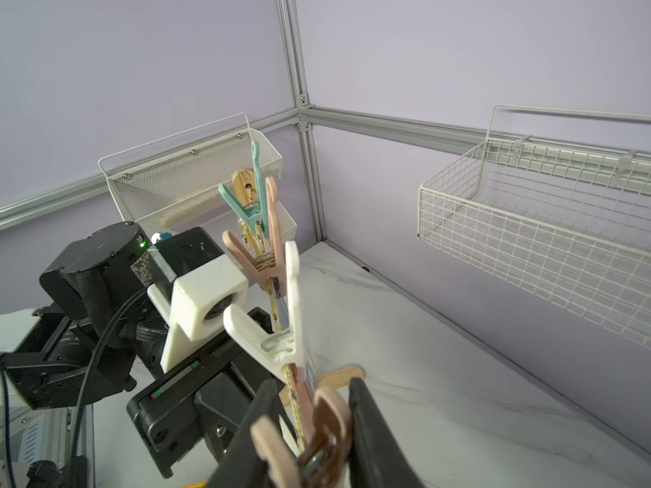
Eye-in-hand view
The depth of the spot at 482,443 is 47.1 centimeters.
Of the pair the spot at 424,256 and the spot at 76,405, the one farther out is the spot at 424,256.
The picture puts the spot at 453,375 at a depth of 55.7 centimeters.
